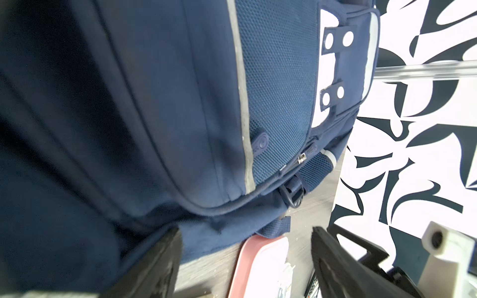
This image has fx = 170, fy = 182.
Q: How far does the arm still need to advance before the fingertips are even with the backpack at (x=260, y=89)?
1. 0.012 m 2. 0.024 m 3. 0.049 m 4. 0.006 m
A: 3
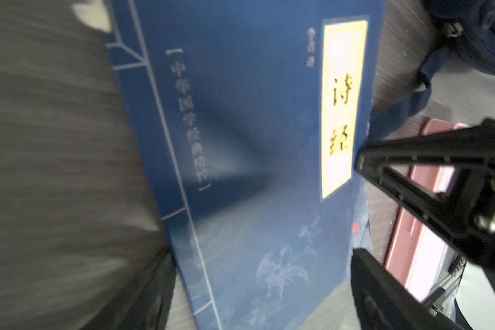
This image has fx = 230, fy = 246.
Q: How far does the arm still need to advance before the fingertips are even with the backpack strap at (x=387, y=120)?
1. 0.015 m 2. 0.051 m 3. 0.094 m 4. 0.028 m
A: 3
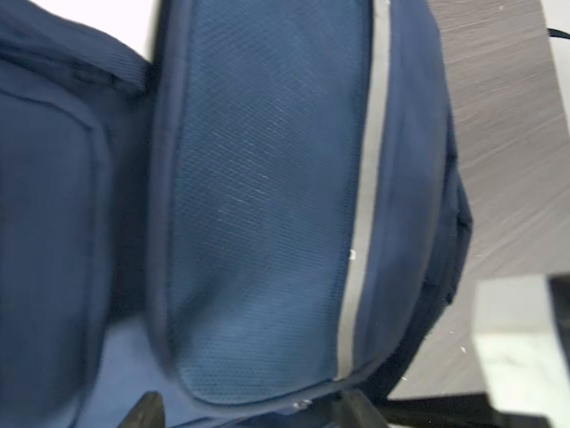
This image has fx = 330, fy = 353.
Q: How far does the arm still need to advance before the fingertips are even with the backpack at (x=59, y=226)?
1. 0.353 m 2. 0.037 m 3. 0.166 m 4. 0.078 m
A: 2
